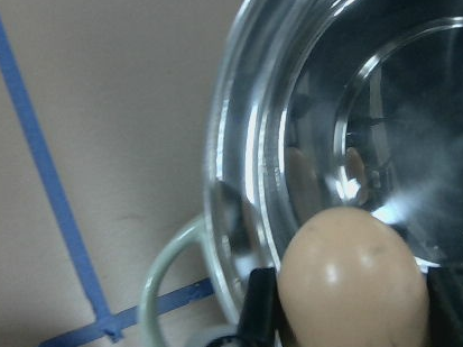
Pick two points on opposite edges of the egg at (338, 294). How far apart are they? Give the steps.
Actual size ~ 4.0 cm
Endpoints: (279, 294), (427, 294)
Size in the image = 427 - 279 = 148 px
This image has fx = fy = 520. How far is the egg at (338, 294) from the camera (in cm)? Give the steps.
Depth = focal length * actual size / size in the image = 520 * 4.0 / 148 = 14.1 cm
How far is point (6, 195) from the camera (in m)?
0.300
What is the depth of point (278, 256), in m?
0.192
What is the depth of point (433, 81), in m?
0.271
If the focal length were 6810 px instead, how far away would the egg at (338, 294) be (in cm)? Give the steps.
Depth = focal length * actual size / size in the image = 6810 * 4.0 / 148 = 184.1 cm
